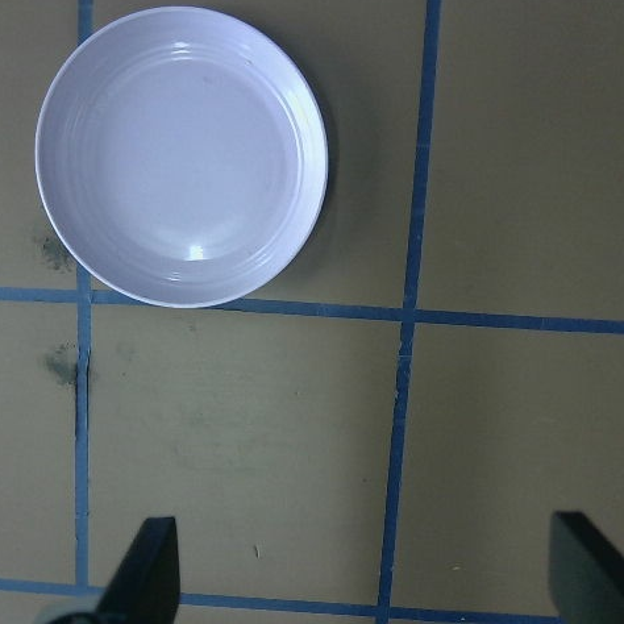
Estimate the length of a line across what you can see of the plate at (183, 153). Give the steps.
Real size ≈ 19.7 cm
Opposite edges: (36, 156), (327, 156)
Size in pixels = 327 − 36 = 291 px
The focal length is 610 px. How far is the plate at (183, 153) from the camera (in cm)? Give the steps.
Depth = focal length × real size ÷ size in pixels = 610 × 19.7 ÷ 291 = 41.3 cm
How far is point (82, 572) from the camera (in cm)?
48.3
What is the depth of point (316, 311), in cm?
44.9
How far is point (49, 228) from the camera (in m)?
0.445
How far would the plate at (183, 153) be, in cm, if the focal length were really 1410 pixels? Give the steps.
Depth = focal length × real size ÷ size in pixels = 1410 × 19.7 ÷ 291 = 95.5 cm
